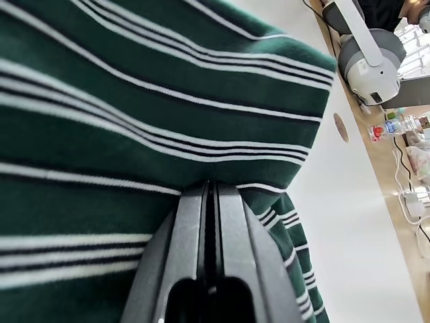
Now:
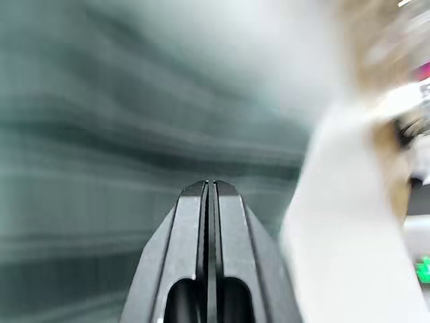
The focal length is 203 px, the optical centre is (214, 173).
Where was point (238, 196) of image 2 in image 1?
on the gripper
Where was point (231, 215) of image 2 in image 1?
on the gripper
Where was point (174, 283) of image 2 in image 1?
on the gripper
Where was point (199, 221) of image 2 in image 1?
on the gripper
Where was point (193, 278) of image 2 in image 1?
on the gripper
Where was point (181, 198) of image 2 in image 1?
on the gripper
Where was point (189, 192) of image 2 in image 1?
on the gripper
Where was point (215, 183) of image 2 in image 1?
on the gripper
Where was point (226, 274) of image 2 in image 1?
on the gripper
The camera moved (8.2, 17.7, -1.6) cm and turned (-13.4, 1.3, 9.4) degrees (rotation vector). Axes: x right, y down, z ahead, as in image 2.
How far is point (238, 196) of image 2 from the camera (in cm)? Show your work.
In image 1: it moves with the camera, so can't triangulate
Depth by eye: about 7.8 cm
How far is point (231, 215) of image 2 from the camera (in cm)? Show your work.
In image 1: it moves with the camera, so can't triangulate
Depth by eye: about 7.0 cm
